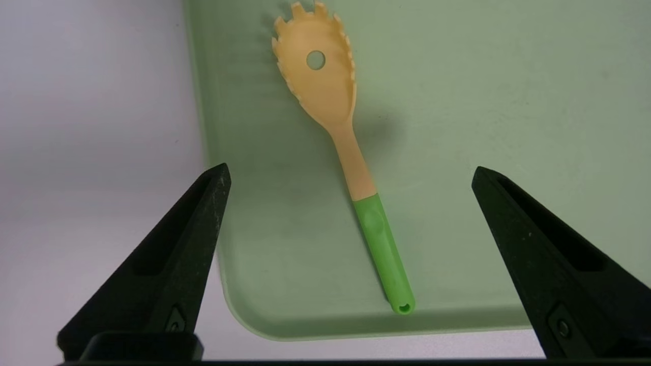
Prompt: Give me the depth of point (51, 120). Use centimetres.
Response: 18.4 centimeters

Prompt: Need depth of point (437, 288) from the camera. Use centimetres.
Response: 19.9 centimeters

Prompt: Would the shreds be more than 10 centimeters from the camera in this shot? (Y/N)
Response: no shreds in this image

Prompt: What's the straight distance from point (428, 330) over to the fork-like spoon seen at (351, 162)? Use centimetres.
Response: 11.4 centimeters

